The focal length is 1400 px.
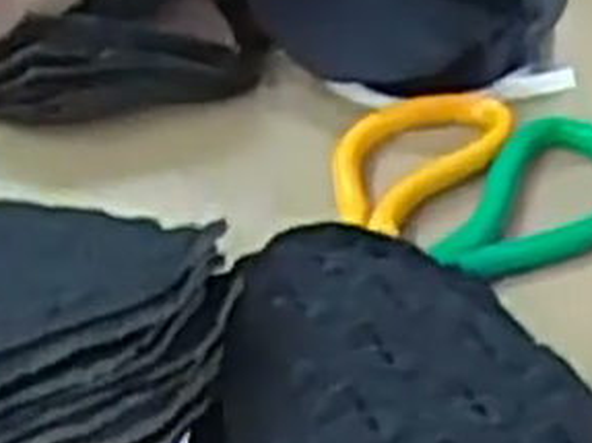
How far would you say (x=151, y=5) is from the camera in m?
0.51

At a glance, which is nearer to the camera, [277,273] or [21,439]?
[21,439]

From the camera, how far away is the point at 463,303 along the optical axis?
1.277 feet

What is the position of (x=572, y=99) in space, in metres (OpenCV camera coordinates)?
(0.106, -0.047, 0.554)

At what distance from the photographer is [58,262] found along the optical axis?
340 mm

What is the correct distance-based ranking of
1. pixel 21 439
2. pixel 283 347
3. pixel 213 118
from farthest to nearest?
pixel 213 118, pixel 283 347, pixel 21 439

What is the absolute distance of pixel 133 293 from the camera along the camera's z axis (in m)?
0.32

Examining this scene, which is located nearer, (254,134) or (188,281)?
(188,281)

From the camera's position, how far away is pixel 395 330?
0.37 metres

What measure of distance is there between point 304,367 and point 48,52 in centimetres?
20.0

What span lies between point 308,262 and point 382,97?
0.16 metres

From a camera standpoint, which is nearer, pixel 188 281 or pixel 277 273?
pixel 188 281

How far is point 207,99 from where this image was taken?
528mm

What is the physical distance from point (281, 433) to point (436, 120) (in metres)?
0.23

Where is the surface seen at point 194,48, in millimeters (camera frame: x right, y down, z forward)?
(-38, -64, 517)

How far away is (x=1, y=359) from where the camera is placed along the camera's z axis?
1.009 ft

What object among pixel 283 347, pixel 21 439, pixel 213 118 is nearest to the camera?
pixel 21 439

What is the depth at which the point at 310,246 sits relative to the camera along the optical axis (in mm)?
398

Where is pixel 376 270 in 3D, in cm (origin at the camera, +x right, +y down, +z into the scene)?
(2.2, 1.4, 39.4)

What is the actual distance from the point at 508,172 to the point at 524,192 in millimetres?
10

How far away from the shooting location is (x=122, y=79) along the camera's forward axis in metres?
0.51

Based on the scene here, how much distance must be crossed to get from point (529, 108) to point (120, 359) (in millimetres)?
273

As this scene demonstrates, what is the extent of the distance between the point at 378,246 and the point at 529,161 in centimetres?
12.0
